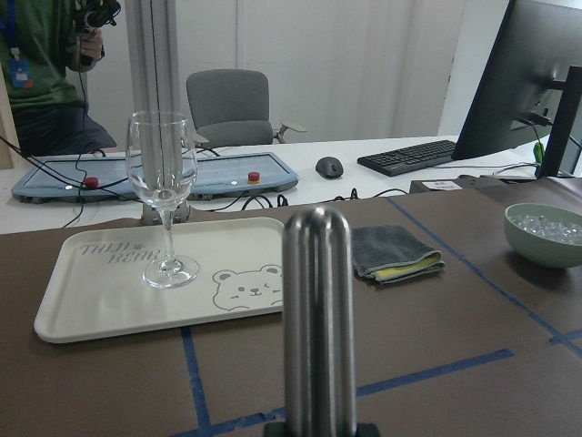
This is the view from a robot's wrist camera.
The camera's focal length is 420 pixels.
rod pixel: <316, 320>
